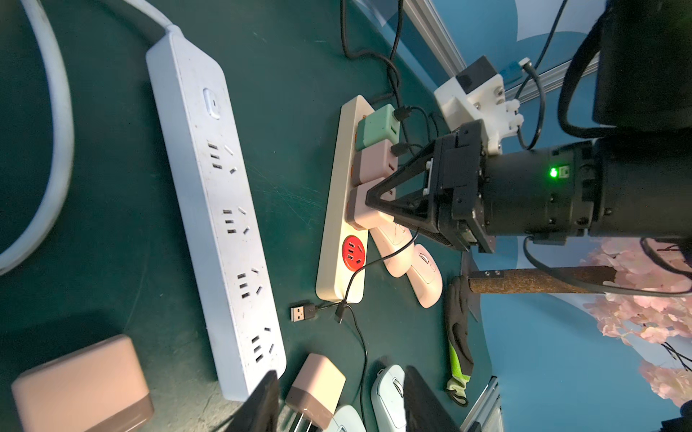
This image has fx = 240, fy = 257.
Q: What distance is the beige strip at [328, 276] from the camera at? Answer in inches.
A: 9.6 in
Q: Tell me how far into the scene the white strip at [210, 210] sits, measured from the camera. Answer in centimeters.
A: 15.2 cm
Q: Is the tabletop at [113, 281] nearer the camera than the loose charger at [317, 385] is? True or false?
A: true
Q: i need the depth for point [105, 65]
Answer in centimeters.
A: 15.2 cm
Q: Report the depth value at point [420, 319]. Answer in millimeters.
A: 402 mm
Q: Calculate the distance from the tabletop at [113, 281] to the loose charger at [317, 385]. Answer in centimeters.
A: 16.1 cm
